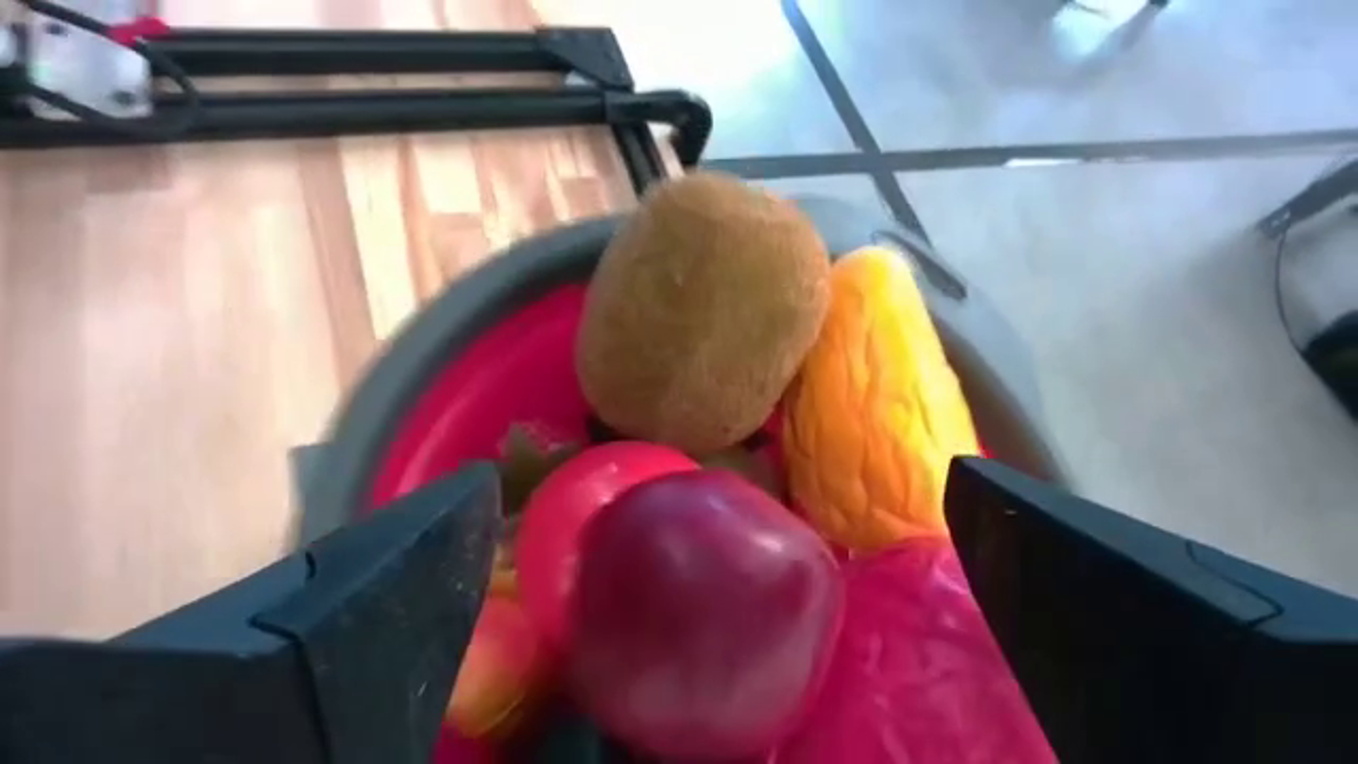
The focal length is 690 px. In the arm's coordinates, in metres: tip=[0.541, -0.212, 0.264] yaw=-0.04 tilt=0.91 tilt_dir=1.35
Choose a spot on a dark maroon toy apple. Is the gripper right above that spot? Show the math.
Dark maroon toy apple: pixel (709, 586)
Going straight down, the gripper lands at: (729, 511)
Error right in the image ≈ -0.004 m
Error up in the image ≈ -0.012 m
Image right, in the arm's axes = (cos(yaw), sin(yaw)) = (cos(-0.04), sin(-0.04)) = (0.999, -0.040)
Image up, in the arm's axes = (-sin(yaw), cos(yaw)) = (0.040, 0.999)
Move = error right × image right + error up × image up = -0.004 × (0.999, -0.040) + (-0.012) × (0.040, 0.999) = (-0.004, -0.012) m
New position = tip + move = (0.541, -0.212) + (-0.004, -0.012) = (0.537, -0.224) m
Length of the move = √((-0.004)² + (-0.012)²) = 0.013 m
Lined up (within 0.02 m)? 0.013 < 0.02, so yes
